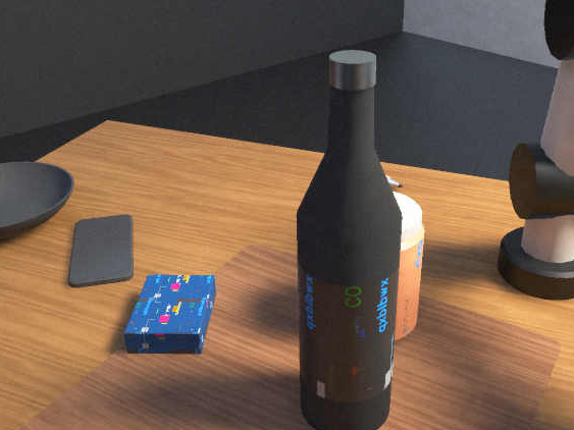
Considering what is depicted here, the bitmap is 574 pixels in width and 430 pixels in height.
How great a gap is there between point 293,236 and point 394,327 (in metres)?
0.315

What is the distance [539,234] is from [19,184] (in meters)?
0.665

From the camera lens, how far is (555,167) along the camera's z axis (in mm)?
637

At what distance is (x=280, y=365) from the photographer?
61.8 cm

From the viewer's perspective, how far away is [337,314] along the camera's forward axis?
1.577ft

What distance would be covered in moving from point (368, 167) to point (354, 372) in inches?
6.36

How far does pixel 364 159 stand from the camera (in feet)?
1.459

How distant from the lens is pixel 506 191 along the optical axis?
2.963 ft

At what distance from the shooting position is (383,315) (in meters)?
0.490

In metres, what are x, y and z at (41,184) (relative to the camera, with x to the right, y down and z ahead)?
(-0.328, -0.040, 0.916)

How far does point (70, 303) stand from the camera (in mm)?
712

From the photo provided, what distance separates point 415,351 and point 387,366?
0.113m

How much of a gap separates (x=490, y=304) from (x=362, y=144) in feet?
1.073

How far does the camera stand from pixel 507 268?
0.709m

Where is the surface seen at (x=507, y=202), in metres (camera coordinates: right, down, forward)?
(0.290, -0.017, 0.876)

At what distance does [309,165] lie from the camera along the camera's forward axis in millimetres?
988

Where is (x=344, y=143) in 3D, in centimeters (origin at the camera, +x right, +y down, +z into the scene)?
(3.8, -4.7, 43.9)
